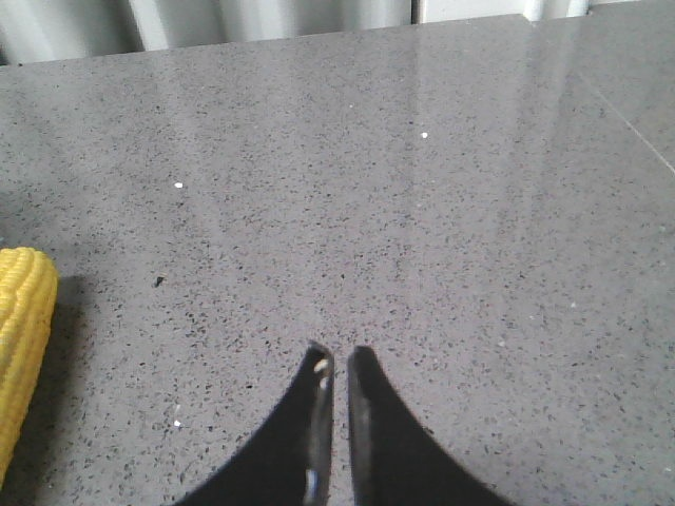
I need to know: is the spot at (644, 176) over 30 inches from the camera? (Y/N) N
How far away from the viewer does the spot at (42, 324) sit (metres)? About 0.260 metres
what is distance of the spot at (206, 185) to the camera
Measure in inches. About 14.8 inches
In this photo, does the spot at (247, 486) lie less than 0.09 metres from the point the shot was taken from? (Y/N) Y
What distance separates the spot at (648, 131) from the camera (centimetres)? About 39.9 centimetres
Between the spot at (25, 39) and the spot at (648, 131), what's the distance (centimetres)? About 59.2 centimetres
